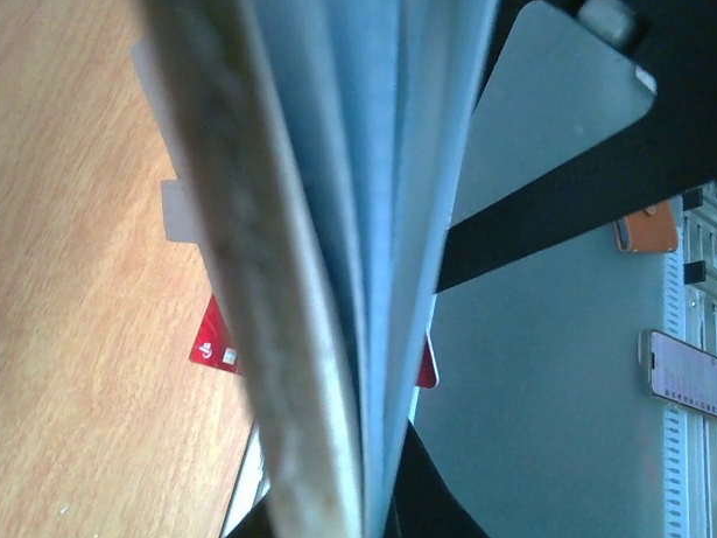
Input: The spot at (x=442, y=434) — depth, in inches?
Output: Somewhere near 15.5 inches.
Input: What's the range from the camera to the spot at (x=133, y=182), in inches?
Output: Around 12.9 inches.
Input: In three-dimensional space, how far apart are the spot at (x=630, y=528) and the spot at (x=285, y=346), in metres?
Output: I'd say 0.566 metres.
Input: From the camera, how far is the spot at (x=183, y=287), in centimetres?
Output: Looks like 32.8 centimetres.
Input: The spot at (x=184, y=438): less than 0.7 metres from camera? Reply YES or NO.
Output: YES
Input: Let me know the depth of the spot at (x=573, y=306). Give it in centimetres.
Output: Its depth is about 50.2 centimetres.
